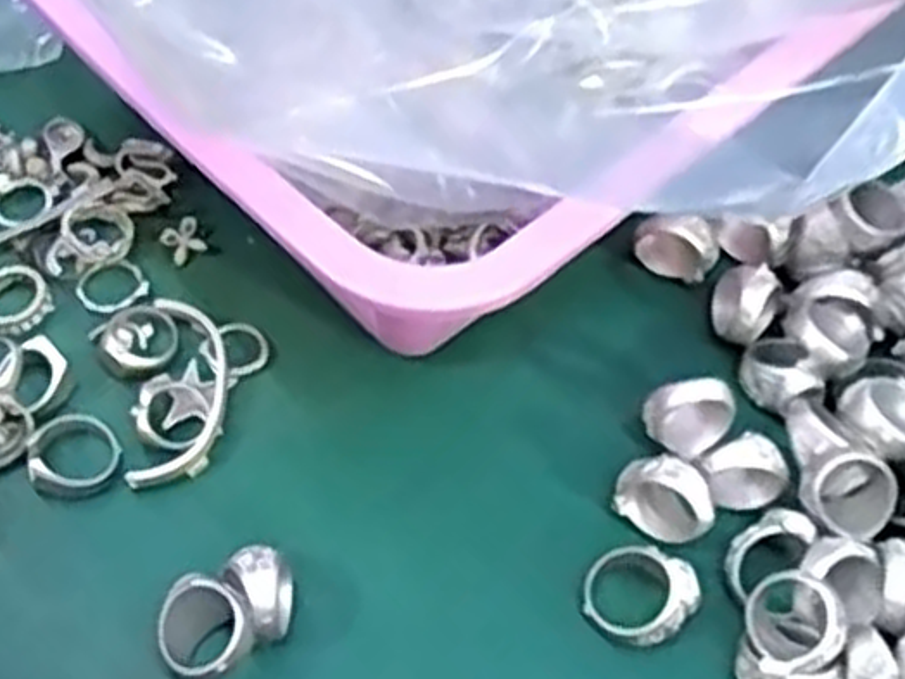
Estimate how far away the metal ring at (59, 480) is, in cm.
35.0
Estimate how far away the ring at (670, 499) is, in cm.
33.3
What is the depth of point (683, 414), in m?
0.34
